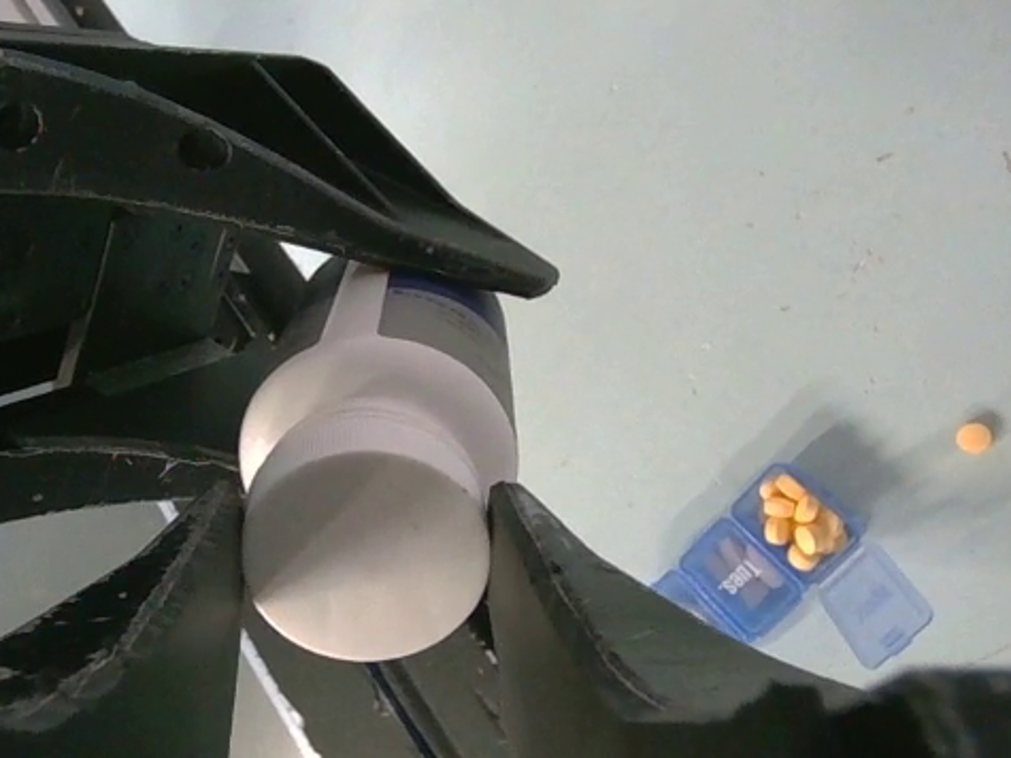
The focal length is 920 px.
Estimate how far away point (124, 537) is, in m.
0.564
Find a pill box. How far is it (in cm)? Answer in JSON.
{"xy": [746, 509], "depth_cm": 33.8}
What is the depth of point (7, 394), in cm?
19.5
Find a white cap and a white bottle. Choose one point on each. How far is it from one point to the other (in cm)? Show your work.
White cap: at (362, 531), depth: about 13.5 cm
White bottle: at (382, 420), depth: about 13.6 cm
Offset across the image: about 1.6 cm
Depth offset = 13.6 - 13.5 = 0.1 cm
Total distance = sqrt(offset across the image^2 + depth offset^2) = sqrt(1.6^2 + 0.1^2) = 1.6 cm
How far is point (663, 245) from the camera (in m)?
0.375
